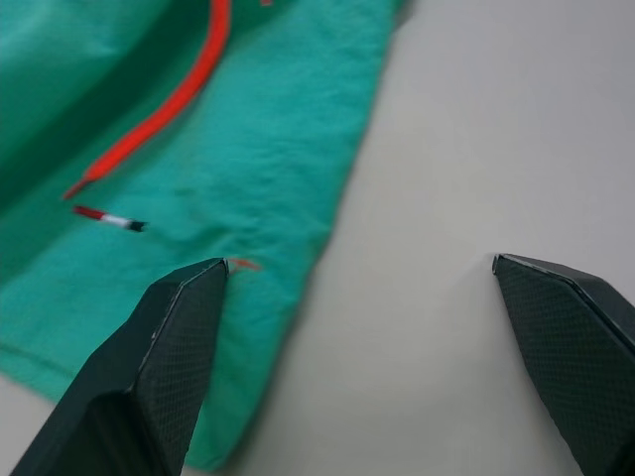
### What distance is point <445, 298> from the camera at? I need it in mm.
102 millimetres

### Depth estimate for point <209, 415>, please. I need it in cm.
9.5 centimetres

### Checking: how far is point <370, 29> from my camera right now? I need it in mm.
127 millimetres

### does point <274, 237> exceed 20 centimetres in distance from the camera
No

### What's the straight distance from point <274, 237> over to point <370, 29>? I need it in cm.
7.8 centimetres

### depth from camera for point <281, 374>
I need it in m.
0.098 metres

